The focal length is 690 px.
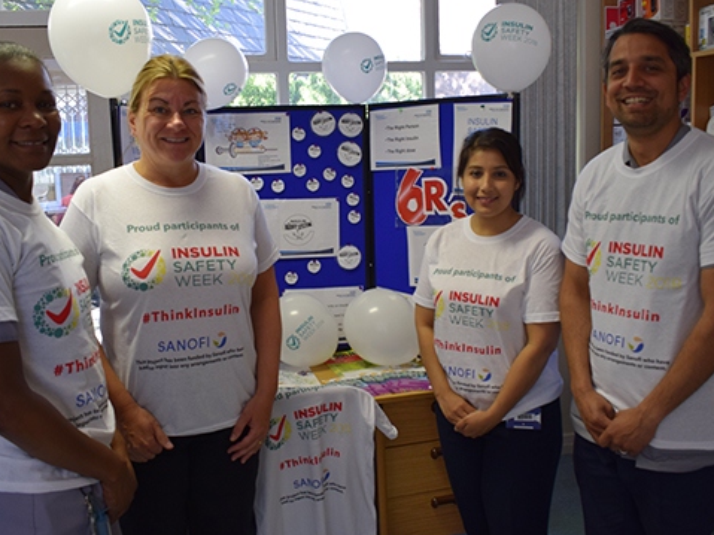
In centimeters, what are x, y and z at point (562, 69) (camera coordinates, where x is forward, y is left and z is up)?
(334, -99, 96)

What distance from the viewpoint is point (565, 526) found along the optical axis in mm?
2933

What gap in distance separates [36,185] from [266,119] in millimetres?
1175

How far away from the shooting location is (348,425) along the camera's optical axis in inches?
95.7

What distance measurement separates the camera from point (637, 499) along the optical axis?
1.66 meters

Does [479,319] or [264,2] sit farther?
[264,2]

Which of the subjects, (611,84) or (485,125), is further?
(485,125)

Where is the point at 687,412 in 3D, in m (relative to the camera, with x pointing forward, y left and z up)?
(1.57, -0.74, -0.32)

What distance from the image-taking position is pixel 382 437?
249cm

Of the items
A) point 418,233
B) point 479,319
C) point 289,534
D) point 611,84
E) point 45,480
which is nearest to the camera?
point 45,480

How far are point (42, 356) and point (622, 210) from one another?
4.27 ft

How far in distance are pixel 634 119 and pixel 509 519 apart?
1.09 m

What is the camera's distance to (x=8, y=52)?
1.24 meters

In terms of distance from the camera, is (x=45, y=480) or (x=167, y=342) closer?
(x=45, y=480)

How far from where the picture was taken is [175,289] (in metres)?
1.65

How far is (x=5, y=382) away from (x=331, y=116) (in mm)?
1912

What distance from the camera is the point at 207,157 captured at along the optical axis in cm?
273

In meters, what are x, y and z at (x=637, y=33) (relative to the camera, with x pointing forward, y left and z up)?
(1.58, -0.64, 0.54)

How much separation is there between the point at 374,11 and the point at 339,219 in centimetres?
120

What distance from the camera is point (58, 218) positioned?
315 centimetres

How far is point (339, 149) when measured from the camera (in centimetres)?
283

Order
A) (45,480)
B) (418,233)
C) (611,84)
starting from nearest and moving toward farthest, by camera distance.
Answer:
1. (45,480)
2. (611,84)
3. (418,233)

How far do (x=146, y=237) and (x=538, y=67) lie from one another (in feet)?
5.70
